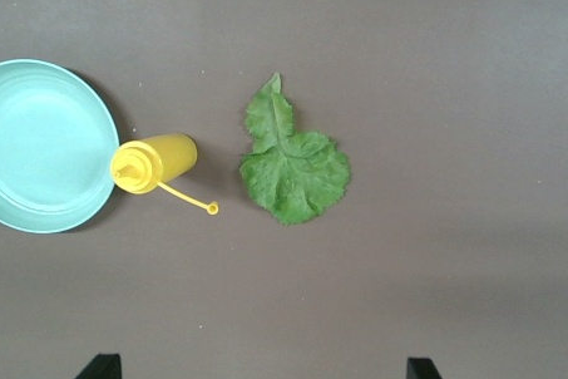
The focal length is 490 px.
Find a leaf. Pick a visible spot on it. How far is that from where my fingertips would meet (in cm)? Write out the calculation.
Where the fingertips would meet: pixel (268, 368), depth ≈ 16.4 cm
Leaf: pixel (295, 173), depth ≈ 56.4 cm
Ahead = object depth - fingertip depth = 56.4 - 16.4 = 40.0 cm
Right of the fingertips ≈ 0.5 cm
Down from the fingertips ≈ -8.0 cm
Straight-line distance = sqrt(ahead^2 + right^2 + down^2) = sqrt(40.0^2 + 0.5^2 + (-8.0)^2) = 40.8 cm
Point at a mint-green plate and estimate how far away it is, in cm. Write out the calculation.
Pixel: (34, 138)
Edges: (21, 229), (42, 61)
Size in pixels = sqrt((42 - 21)^2 + (229 - 61)^2) = 169 px
Actual size ≈ 19.8 cm
Distance from the camera = focal length * actual size / size in pixels = 490 * 19.8 / 169 = 57.4 cm
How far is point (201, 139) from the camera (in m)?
0.568
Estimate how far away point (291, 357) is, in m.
0.618
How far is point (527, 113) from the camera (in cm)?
55.3
